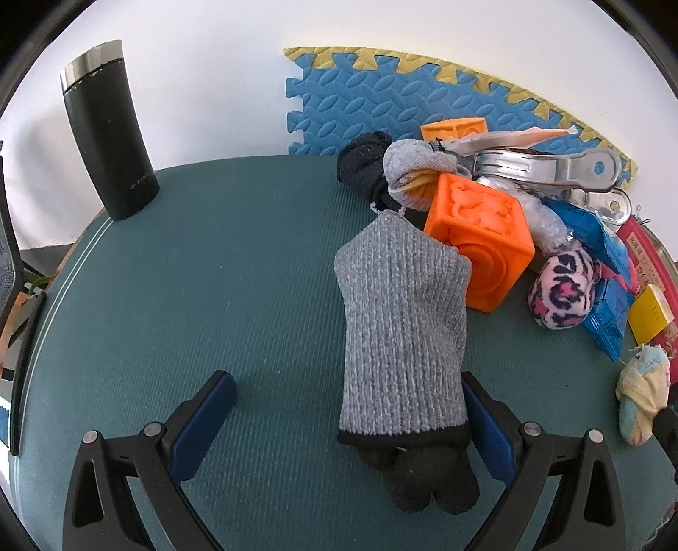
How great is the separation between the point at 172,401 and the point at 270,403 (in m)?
0.056

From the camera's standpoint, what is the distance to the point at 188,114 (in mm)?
207

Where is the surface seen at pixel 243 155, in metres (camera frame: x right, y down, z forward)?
(-0.113, -0.159, 0.252)

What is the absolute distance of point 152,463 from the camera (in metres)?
0.047

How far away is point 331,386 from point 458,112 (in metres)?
0.270

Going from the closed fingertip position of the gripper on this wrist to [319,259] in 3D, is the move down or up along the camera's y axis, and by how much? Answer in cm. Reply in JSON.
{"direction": "up", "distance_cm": 5.7}

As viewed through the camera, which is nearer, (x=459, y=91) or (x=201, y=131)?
(x=459, y=91)

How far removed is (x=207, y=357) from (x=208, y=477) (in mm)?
64

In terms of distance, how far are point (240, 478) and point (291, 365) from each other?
63 millimetres

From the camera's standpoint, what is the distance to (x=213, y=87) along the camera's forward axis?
0.188m

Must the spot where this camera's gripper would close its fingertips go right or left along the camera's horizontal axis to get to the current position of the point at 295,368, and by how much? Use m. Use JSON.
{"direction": "left", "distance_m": 0.023}

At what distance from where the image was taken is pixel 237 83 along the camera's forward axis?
0.188 meters

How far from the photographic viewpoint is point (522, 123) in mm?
188

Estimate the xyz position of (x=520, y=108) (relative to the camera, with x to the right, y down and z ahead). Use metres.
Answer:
(0.191, -0.201, 0.176)

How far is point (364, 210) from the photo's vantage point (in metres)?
0.193

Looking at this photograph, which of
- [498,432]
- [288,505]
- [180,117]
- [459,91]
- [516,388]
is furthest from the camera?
[180,117]

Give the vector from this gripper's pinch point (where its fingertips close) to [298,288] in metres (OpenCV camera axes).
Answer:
(-0.026, -0.039, 0.020)

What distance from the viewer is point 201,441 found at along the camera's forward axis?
73 millimetres

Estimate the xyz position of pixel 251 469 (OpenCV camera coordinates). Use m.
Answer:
(-0.041, 0.079, 0.095)

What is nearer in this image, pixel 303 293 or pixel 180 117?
pixel 303 293

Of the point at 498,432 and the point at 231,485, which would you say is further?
the point at 231,485

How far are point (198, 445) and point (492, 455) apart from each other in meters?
0.102

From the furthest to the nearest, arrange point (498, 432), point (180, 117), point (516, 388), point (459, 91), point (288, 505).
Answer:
1. point (180, 117)
2. point (459, 91)
3. point (516, 388)
4. point (288, 505)
5. point (498, 432)

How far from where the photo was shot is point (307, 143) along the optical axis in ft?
0.789

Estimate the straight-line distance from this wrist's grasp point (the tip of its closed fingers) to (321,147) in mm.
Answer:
222

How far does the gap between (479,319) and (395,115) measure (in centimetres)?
20.6

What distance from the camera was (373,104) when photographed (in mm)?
203
